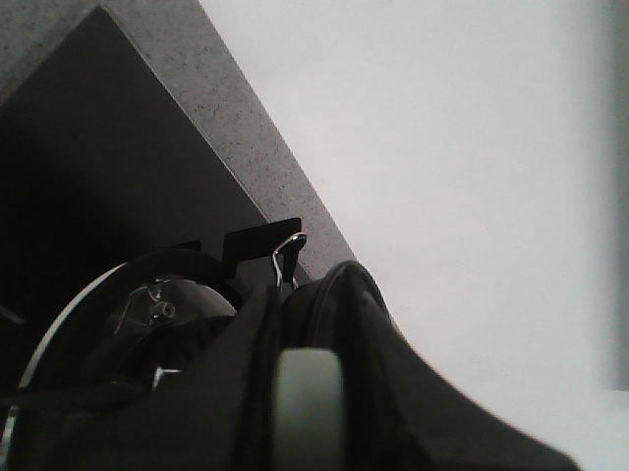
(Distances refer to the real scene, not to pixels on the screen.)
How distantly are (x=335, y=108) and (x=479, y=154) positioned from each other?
13.2 centimetres

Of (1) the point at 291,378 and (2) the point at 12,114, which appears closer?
(1) the point at 291,378

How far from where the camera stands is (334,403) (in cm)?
8.9

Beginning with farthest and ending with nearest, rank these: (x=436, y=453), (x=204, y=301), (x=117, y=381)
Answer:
(x=204, y=301) > (x=117, y=381) > (x=436, y=453)

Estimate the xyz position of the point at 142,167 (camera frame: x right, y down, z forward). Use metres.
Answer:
(-0.097, -0.026, 0.271)

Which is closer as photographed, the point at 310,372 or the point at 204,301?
the point at 310,372

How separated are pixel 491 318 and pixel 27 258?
548 millimetres

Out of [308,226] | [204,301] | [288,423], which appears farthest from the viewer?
[308,226]

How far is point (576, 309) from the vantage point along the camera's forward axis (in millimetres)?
575

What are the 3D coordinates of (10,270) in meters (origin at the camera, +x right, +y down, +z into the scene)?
(-0.117, 0.022, 0.187)

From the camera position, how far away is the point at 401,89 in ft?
1.263

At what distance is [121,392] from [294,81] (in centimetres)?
30.1

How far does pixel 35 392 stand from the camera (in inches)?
5.71

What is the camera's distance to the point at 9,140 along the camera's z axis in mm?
199

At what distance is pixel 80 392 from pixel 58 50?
0.170 metres

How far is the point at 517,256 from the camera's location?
0.517 m

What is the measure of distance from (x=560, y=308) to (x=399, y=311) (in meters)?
0.189

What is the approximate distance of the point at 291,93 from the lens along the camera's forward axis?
404mm

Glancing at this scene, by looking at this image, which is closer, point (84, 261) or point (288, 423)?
point (288, 423)

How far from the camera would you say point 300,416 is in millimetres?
87

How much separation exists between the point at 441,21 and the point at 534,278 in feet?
1.071

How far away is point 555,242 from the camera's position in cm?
49.3

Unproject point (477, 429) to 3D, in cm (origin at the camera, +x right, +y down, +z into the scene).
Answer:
(2.2, 2.9, 6.5)
